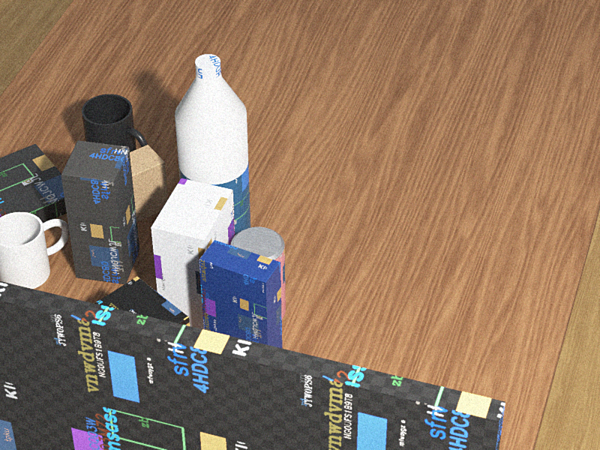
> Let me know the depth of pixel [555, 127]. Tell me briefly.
Approximately 222 cm.
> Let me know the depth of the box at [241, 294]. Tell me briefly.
Approximately 177 cm.
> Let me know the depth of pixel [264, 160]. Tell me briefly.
Approximately 217 cm.
